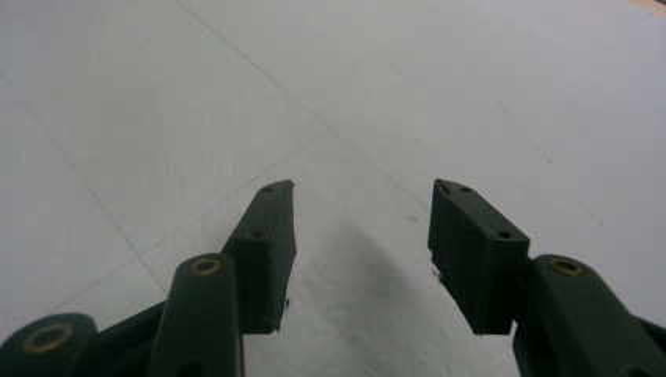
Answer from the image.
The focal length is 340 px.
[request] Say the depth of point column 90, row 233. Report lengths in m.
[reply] 0.117 metres
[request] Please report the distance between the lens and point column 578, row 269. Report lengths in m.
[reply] 0.065 metres
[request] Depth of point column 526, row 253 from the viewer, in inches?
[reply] 2.7 inches
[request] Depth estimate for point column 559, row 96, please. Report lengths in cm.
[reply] 19.8 centimetres
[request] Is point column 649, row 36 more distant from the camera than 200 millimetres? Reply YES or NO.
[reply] YES
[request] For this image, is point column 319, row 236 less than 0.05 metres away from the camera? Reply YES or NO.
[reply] NO
